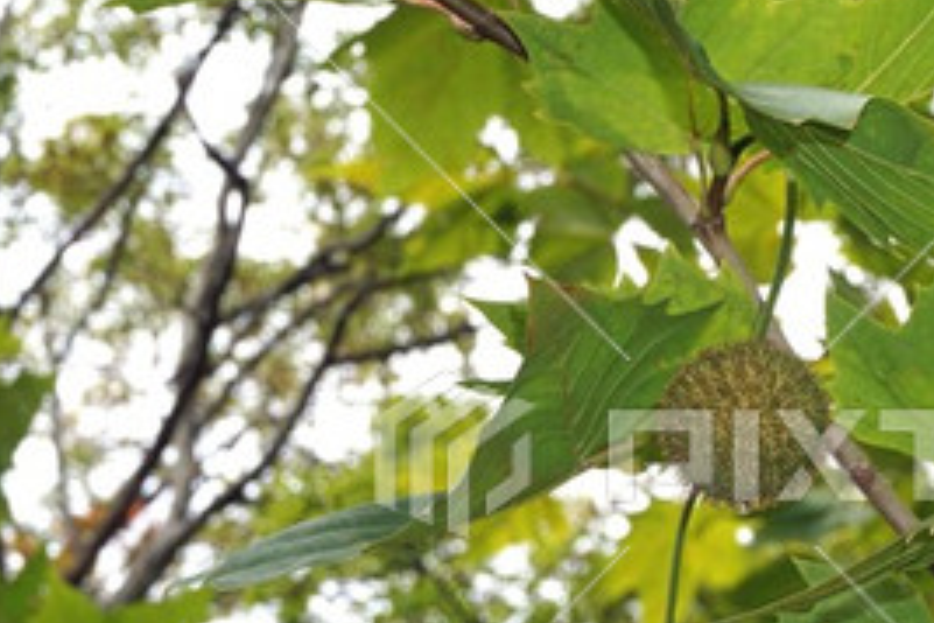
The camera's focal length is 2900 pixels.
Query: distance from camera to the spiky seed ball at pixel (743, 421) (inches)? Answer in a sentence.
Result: Relative to the camera, the spiky seed ball at pixel (743, 421) sits at a depth of 19.0in.
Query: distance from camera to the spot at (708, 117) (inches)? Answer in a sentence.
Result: Relative to the camera, the spot at (708, 117) sits at a depth of 20.5in.
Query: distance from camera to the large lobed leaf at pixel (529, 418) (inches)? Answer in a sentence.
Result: Relative to the camera, the large lobed leaf at pixel (529, 418) sits at a depth of 18.4in.
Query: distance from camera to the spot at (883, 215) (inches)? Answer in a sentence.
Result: Relative to the camera, the spot at (883, 215) sits at a depth of 19.3in.
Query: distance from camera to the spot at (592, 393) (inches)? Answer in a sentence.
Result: Relative to the camera, the spot at (592, 393) sits at a depth of 18.7in.
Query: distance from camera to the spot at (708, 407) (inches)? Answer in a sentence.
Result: Relative to the camera, the spot at (708, 407) sits at a depth of 19.1in.
